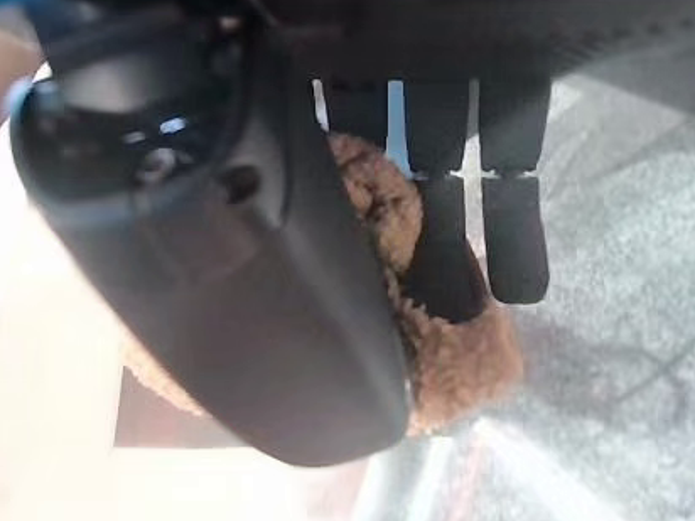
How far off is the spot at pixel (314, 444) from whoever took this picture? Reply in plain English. Close to 10 centimeters.
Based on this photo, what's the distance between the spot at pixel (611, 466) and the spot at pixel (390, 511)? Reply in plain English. Best guess: 25 centimeters.
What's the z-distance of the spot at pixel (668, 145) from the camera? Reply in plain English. It's 45 centimeters away.
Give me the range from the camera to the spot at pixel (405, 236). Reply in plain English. Roughly 11 centimeters from the viewpoint.
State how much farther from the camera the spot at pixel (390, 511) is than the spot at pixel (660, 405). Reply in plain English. About 17 centimeters.
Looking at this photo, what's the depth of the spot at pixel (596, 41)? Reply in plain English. Close to 6 centimeters.
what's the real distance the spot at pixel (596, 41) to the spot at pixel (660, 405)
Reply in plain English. Around 44 centimeters, point to point.
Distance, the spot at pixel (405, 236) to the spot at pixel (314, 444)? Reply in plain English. Estimated: 4 centimeters.
